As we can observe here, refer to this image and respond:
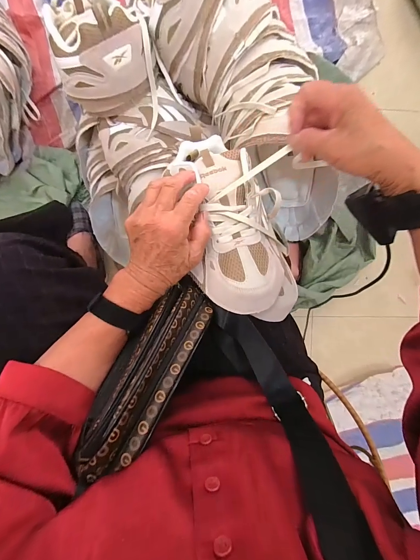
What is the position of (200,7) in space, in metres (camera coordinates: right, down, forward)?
(-0.013, -0.356, 0.343)

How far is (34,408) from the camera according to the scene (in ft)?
0.82

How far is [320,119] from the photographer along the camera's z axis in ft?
0.91

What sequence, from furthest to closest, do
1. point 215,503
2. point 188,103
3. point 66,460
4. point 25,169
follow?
1. point 25,169
2. point 188,103
3. point 66,460
4. point 215,503

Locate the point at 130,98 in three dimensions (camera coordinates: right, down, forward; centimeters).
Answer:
(-11.8, -27.0, 39.1)

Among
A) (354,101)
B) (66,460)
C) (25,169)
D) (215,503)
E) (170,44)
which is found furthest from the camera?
(25,169)

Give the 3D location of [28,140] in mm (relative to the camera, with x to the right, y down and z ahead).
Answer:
(-494, -379, 714)

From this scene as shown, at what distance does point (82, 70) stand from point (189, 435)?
1.533 ft

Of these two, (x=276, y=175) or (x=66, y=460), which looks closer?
(x=66, y=460)

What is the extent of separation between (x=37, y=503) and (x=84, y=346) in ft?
0.42

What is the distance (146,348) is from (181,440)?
0.309 feet

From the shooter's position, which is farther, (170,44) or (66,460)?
(170,44)

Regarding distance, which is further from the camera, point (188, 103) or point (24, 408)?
point (188, 103)

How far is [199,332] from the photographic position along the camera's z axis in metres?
0.29

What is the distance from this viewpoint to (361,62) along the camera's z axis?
2.398ft

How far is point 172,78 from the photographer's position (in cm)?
41.6

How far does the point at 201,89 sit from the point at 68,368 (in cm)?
43.3

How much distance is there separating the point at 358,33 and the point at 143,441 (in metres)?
1.10

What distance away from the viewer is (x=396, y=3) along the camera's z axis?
2.542 ft

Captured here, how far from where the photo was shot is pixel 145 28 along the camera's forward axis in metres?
0.35

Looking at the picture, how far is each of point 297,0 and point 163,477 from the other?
1.12 meters

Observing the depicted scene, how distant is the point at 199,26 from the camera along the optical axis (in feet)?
1.16

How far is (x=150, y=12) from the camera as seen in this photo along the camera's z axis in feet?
1.17
